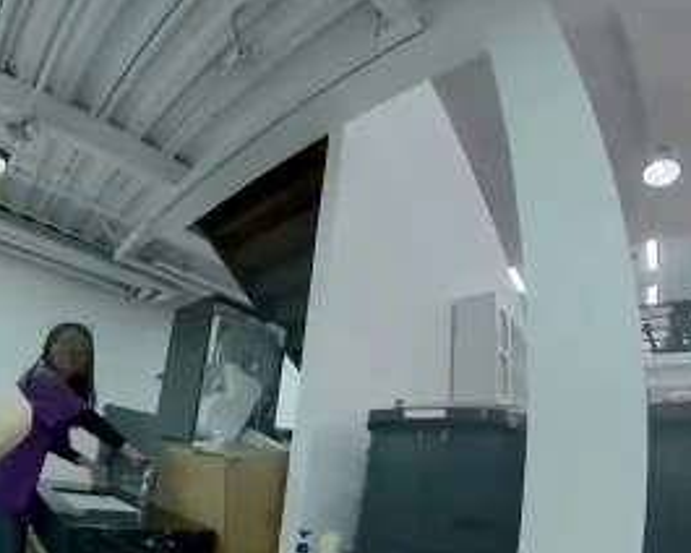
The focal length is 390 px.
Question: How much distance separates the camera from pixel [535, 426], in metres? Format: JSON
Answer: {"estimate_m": 0.68}

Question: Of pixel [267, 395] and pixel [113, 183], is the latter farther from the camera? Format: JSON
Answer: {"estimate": true}

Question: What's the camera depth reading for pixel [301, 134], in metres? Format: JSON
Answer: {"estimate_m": 2.04}

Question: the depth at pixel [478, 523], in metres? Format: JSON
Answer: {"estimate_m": 0.91}

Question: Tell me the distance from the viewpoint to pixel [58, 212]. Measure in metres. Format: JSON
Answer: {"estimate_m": 3.08}

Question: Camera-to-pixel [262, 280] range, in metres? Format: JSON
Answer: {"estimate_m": 3.07}

